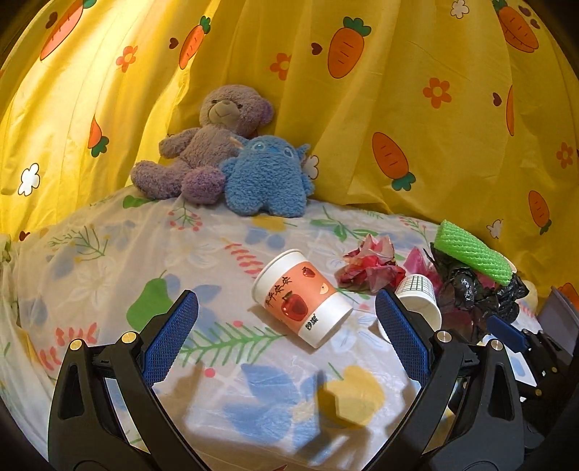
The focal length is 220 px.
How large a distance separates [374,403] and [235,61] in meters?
0.725

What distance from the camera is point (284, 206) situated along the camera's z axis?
0.423 m

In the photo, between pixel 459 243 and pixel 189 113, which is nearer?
pixel 459 243

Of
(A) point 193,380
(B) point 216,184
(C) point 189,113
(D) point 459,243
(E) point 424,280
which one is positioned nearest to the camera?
(A) point 193,380

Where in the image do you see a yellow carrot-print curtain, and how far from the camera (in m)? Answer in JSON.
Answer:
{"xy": [398, 108], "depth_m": 0.422}

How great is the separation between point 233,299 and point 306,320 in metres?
0.094

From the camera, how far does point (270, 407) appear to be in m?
0.130

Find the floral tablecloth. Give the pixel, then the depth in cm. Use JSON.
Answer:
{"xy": [109, 261], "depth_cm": 23.0}

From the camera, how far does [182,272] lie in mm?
249

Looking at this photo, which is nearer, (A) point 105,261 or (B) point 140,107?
(A) point 105,261

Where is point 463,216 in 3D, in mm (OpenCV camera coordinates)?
(445, -35, 424)

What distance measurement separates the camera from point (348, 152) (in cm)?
42.0

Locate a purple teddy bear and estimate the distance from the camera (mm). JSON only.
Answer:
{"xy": [206, 145], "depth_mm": 483}

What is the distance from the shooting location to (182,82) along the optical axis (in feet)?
1.493

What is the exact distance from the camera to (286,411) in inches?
5.06

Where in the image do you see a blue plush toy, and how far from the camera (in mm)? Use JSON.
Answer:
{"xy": [266, 177], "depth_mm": 412}

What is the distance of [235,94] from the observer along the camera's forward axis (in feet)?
1.522

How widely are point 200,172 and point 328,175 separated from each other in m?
0.264

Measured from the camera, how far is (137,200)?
382 millimetres

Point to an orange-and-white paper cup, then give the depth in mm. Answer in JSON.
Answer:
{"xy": [302, 295], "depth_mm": 180}

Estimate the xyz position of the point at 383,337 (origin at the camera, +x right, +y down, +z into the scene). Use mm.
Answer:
(105, 117, 204)

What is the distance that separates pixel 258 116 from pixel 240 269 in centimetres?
41.1
